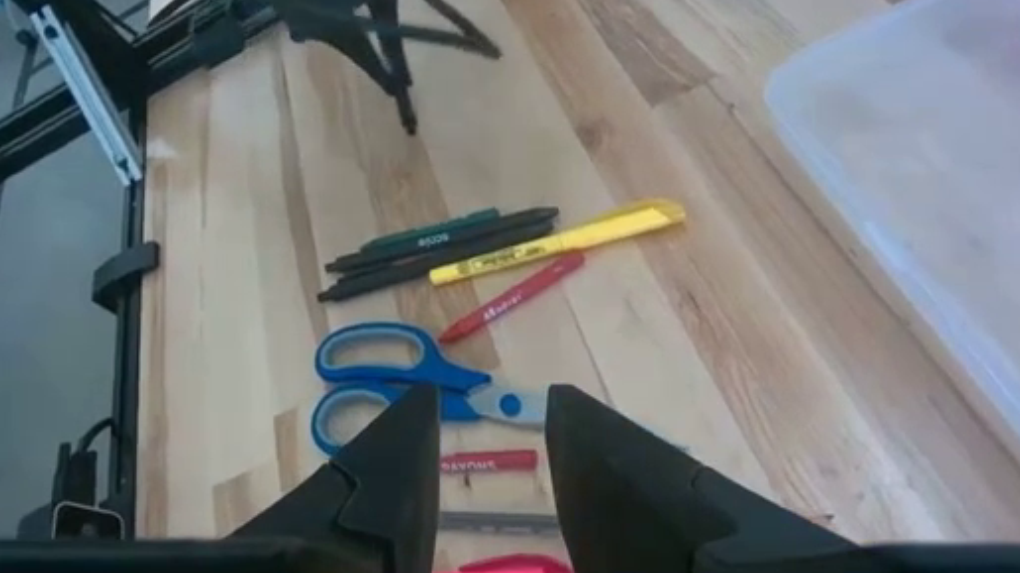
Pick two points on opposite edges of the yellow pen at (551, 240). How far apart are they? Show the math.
Physical span ≈ 13.6 cm
Edges: (431, 273), (682, 206)
Span in pixels = √((682 − 431)² + (273 − 206)²) = 260 px
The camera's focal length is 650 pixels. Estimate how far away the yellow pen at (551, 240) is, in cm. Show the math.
Depth = focal length × physical span ÷ span in pixels = 650 × 13.6 ÷ 260 = 34.0 cm
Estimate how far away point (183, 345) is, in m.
0.425
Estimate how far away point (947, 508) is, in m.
0.232
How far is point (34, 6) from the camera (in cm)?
51.9
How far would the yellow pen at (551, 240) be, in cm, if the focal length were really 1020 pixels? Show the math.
Depth = focal length × physical span ÷ span in pixels = 1020 × 13.6 ÷ 260 = 53.4 cm
